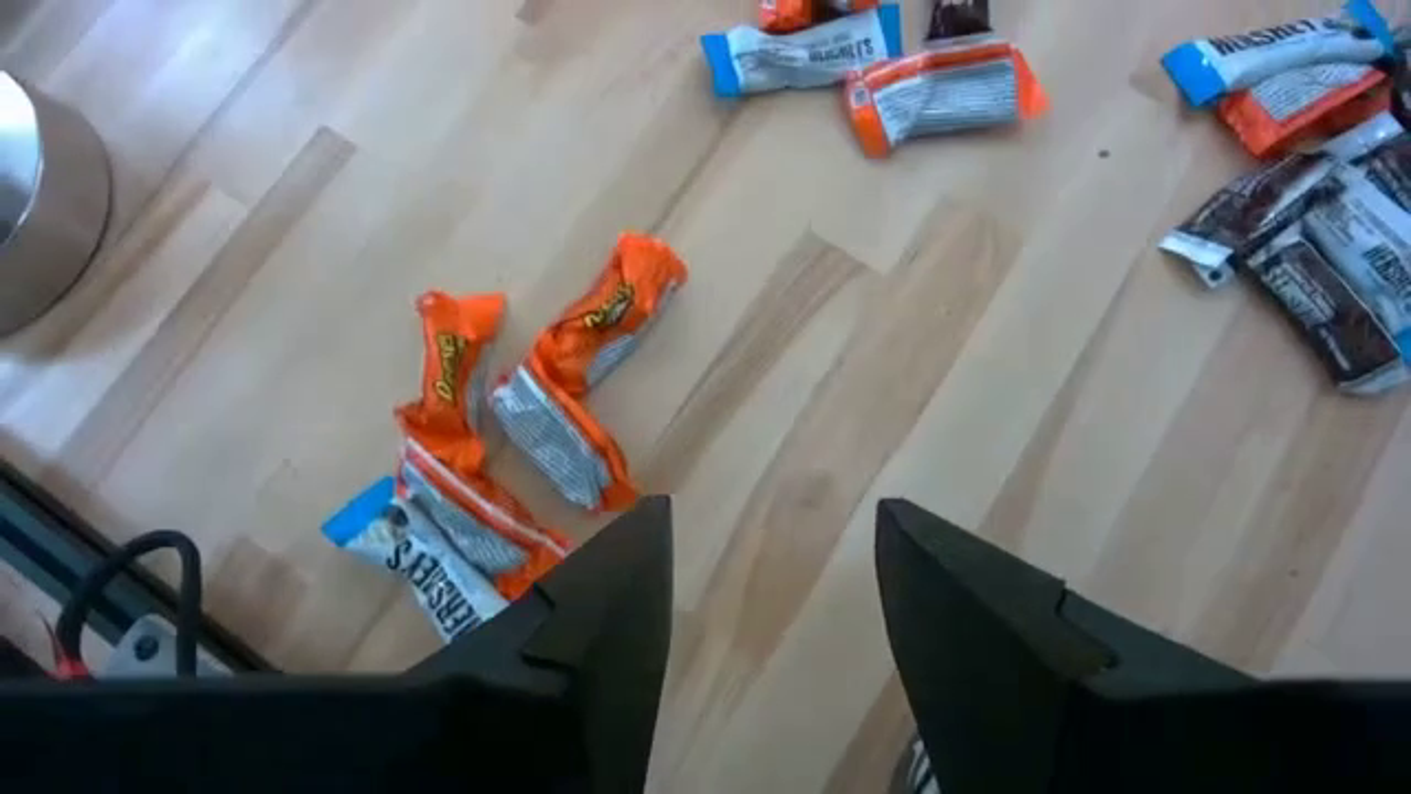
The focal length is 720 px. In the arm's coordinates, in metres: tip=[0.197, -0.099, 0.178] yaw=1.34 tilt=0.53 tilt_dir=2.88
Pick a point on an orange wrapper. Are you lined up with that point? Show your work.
Orange wrapper: pixel (600, 327)
Going straight down, the gripper lands at: (730, 532)
Offset right in the image ≈ -0.054 m
Offset up in the image ≈ 0.083 m
Image right, in the arm's axes = (cos(yaw), sin(yaw)) = (cos(1.34), sin(1.34)) = (0.229, 0.973)
Image up, in the arm's axes = (-sin(yaw), cos(yaw)) = (-0.973, 0.229)
Move = offset right * image right + offset up * image up = -0.054 * (0.229, 0.973) + 0.083 * (-0.973, 0.229) = (-0.093, -0.034) m
Target = tip + move = (0.197, -0.099) + (-0.093, -0.034) = (0.104, -0.133) m
Distance to move = sqrt((-0.093)^2 + (-0.034)^2) = 0.099 m
Lined up (within 0.02 m)? 0.099 >= 0.02, so no
